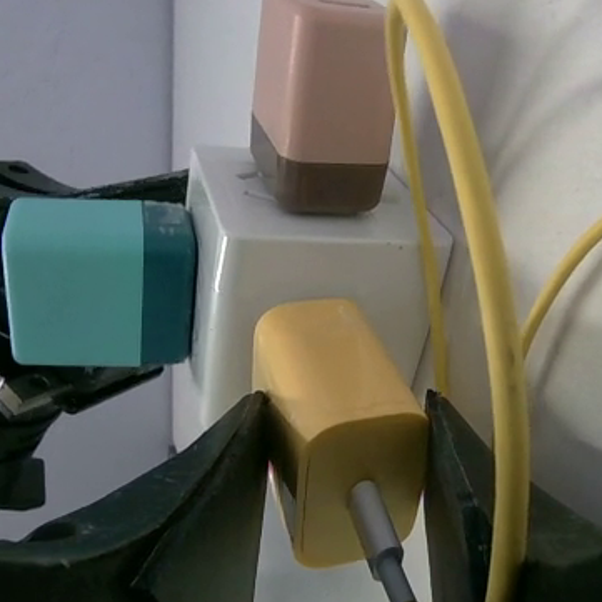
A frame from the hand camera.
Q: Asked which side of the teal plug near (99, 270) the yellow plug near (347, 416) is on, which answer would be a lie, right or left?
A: Left
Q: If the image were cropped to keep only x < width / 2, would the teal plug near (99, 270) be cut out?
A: No
